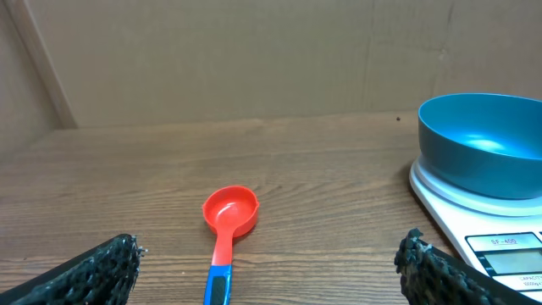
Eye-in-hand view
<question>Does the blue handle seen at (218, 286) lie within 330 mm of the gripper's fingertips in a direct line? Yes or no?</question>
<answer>Yes.</answer>
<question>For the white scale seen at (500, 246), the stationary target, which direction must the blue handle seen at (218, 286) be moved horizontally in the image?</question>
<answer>right</answer>
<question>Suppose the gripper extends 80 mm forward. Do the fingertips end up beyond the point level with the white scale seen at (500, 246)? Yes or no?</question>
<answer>No.</answer>
